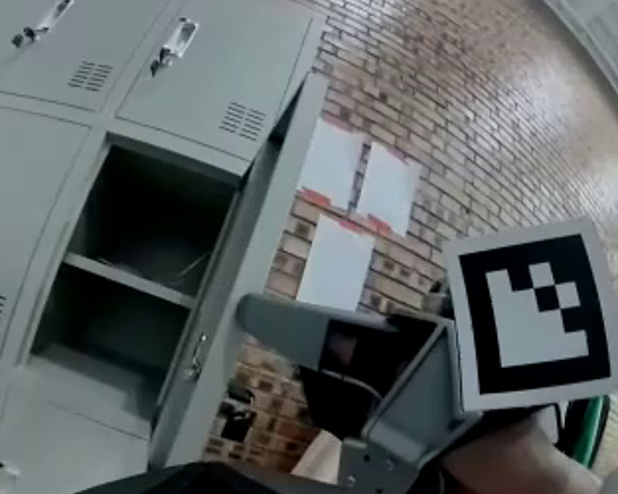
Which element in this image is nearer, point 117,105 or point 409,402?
point 409,402

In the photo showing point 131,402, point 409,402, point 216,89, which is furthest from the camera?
point 216,89

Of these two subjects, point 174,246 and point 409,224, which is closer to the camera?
point 174,246

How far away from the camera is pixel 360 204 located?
1.097 m

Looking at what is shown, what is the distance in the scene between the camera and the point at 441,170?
4.322 feet

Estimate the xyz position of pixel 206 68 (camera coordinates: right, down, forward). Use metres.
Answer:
(-0.167, -0.341, 0.511)

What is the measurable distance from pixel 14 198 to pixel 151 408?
1.413ft

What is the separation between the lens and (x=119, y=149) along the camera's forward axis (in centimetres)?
44.5

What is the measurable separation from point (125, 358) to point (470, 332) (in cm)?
77.1

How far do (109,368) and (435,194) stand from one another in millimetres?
1300

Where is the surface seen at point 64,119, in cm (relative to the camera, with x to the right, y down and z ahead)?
(-39.1, -24.5, 39.1)

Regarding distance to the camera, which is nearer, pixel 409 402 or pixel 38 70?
pixel 409 402

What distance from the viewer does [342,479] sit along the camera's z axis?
12.0 cm

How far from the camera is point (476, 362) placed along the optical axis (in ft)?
0.315

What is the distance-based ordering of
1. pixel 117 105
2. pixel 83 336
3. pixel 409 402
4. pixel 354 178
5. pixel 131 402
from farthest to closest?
pixel 354 178
pixel 83 336
pixel 117 105
pixel 131 402
pixel 409 402

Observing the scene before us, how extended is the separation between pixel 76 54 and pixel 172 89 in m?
0.217

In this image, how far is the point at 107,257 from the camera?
2.076 feet

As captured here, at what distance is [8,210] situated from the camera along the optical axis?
324 millimetres

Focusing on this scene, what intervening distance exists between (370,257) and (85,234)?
2.874ft

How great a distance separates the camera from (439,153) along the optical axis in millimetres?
1337

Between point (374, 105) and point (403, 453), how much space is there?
4.380ft

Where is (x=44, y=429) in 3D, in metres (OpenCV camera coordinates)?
(-0.390, 0.273, 0.274)

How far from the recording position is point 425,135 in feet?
4.348
